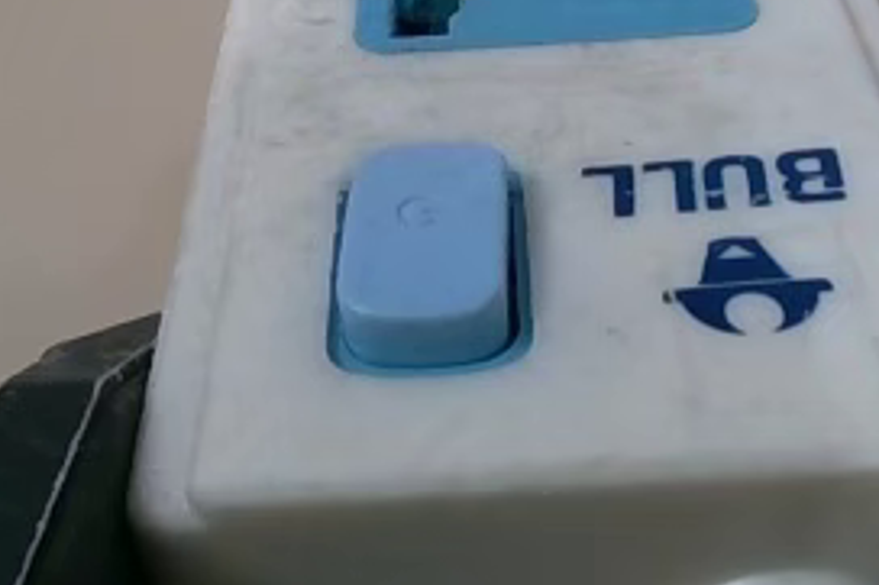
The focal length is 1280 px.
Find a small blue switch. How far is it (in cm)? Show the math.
Position in the image: (421, 266)
Edge pixels: (339, 259), (513, 252)
Size in pixels = √((513 − 339)² + (259 − 252)²) = 174 px
Actual size ≈ 1.1 cm
Distance from the camera = focal length × actual size / size in pixels = 1280 × 1.1 / 174 = 8.1 cm
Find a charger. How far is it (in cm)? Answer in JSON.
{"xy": [609, 402], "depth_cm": 7.6}
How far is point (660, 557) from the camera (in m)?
0.08
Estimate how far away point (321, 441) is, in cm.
7.4
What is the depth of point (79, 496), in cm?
6.9
